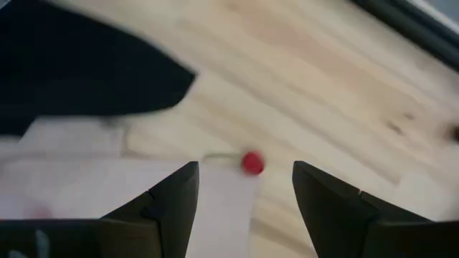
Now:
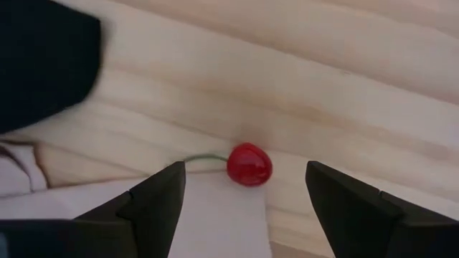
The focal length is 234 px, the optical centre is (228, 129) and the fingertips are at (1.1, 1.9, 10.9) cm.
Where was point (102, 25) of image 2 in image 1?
[194, 77]
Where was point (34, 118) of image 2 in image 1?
[134, 110]
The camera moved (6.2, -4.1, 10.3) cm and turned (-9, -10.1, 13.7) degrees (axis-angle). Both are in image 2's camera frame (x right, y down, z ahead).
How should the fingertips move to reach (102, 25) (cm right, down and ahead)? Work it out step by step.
Same point in image 1: (194, 77)
Lens distortion: small
With the camera's turn undone = (194, 77) rotated by (9, 10.1, -13.7) degrees = (218, 43)
Shift in x = 218 − 102 = 116 px
Pixels from centre = 218 − 228 = -10 px
Depth = (focal length × move right − pixels from centre × move ahead) / shift = (234 × 6.2 − (-10) × 10.3) / 116 = (1450.8 − (-103)) / 116 = 1553.8 / 116 = 13.4 cm
Right of the camera ≈ -7.3 cm
Down from the camera ≈ -6.1 cm
Offset = (right, down, depth) − fingertips = (-7.3, -6.1, 13.4) − (1.1, 1.9, 10.9) = (-8.4, -8.0, 2.5) cm
Between the fingers? no
